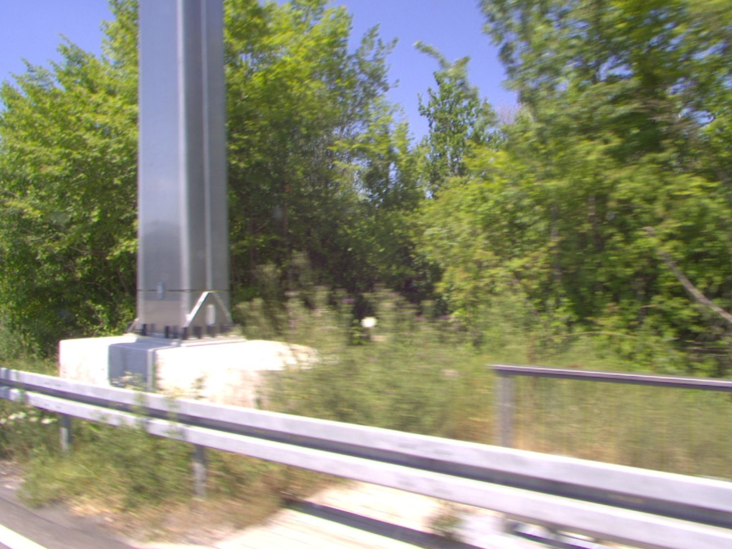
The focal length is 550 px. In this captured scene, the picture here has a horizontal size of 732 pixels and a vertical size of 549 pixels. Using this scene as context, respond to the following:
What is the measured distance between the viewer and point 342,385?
4590 mm

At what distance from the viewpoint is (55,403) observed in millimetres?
5199

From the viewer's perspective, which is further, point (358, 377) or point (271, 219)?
point (271, 219)

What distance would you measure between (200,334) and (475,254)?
4.33 meters

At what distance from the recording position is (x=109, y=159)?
10.6 meters

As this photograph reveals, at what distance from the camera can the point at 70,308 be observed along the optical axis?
13.3m

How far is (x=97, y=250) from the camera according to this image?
13.2 meters

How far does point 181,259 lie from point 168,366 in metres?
1.46

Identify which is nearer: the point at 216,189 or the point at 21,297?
the point at 216,189

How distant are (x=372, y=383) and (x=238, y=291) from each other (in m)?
8.89

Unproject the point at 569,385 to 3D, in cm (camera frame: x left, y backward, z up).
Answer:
(-212, -560, -111)

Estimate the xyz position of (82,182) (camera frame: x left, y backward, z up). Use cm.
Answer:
(552, -1135, 171)

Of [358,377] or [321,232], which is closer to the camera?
[358,377]

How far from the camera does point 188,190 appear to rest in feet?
24.9

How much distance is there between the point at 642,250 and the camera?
26.0 feet

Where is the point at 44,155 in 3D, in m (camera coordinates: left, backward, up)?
(5.41, -9.86, 1.91)

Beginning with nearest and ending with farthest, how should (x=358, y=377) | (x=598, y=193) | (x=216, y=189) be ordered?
(x=358, y=377) < (x=216, y=189) < (x=598, y=193)

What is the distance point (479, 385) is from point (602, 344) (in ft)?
9.90

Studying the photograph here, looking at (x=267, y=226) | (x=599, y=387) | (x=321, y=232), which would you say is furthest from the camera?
(x=321, y=232)

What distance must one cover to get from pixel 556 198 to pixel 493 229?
3931 mm

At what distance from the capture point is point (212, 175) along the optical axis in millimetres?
7839

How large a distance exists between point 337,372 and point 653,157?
5130 millimetres

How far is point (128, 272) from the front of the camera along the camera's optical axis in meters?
12.3
